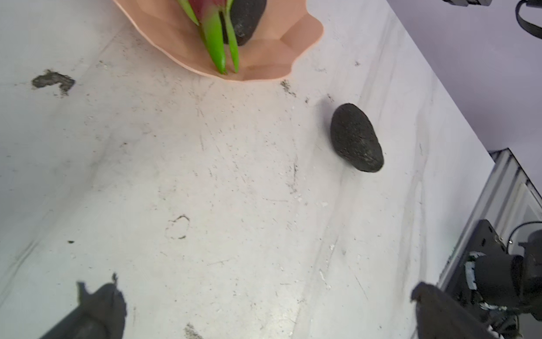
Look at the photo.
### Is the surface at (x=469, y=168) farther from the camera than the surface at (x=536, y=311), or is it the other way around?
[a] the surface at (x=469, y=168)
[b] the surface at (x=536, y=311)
[a] the surface at (x=469, y=168)

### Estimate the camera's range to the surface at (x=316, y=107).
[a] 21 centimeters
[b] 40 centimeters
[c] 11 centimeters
[b] 40 centimeters

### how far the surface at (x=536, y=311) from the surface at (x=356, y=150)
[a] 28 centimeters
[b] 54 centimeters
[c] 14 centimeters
[a] 28 centimeters

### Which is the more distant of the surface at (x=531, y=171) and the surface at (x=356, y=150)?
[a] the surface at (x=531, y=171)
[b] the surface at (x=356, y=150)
[a] the surface at (x=531, y=171)

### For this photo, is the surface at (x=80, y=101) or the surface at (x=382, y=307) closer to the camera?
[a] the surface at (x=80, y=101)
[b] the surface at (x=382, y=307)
[a] the surface at (x=80, y=101)

